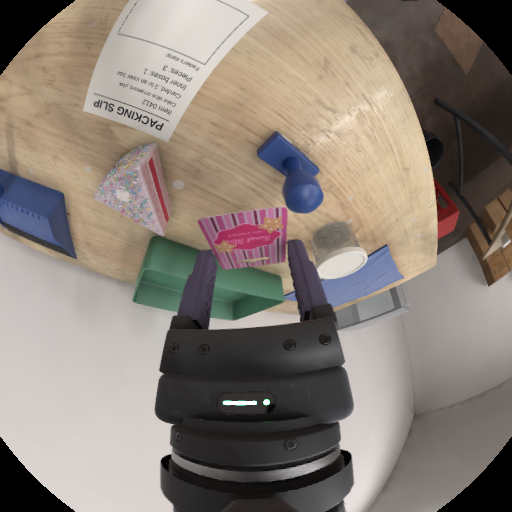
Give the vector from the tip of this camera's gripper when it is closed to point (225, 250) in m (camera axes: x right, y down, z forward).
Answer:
(-0.017, -0.002, -0.003)

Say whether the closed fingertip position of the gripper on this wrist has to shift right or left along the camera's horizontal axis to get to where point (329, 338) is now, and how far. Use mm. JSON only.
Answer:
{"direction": "right", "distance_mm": 30}

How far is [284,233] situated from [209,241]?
0.156 ft

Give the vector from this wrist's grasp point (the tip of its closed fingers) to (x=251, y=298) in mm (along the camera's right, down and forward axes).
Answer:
(-8, 110, 342)

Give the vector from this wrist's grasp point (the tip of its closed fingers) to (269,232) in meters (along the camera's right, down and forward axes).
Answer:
(0.012, -0.013, -0.016)

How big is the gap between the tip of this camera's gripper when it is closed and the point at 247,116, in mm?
120

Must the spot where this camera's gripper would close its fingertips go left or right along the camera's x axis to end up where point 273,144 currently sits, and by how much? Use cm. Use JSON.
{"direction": "right", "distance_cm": 1.9}

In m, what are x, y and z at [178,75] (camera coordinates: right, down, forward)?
(-0.062, -0.143, 0.091)

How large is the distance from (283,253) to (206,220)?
62mm

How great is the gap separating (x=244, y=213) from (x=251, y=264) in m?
0.056

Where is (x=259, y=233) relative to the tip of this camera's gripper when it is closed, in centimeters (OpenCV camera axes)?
(0.6, -1.2, -1.6)

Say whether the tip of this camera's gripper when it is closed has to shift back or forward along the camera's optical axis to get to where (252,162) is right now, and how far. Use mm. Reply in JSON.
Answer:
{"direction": "forward", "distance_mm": 47}

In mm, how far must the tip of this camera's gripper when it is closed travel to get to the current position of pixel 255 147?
108

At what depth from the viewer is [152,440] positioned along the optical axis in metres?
0.237

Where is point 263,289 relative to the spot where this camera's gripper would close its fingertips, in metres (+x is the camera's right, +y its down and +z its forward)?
(0.018, 0.065, 0.222)

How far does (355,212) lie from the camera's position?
0.248 metres

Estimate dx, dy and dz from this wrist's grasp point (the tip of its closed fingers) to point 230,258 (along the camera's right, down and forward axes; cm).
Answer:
(-1.5, 0.4, 0.6)

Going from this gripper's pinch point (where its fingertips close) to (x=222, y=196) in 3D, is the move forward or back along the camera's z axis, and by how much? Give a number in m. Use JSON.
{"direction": "forward", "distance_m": 0.083}

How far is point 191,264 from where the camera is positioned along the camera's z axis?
0.275 metres

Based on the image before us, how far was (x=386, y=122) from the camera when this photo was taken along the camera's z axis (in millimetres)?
127
